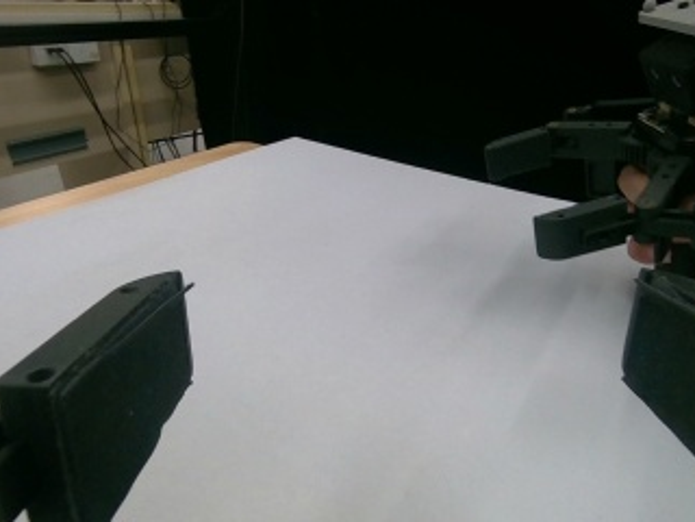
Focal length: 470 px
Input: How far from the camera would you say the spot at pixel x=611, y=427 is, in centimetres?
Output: 22.1
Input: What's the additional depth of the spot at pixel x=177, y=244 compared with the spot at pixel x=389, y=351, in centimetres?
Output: 10.1
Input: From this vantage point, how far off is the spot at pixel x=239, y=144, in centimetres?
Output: 67.3
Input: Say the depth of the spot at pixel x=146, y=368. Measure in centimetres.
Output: 7.7
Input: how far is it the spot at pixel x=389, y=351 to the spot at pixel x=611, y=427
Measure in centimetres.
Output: 11.5
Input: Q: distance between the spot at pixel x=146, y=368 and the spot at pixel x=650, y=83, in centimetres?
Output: 28.3
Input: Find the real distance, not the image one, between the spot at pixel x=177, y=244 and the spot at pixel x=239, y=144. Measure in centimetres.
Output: 34.0
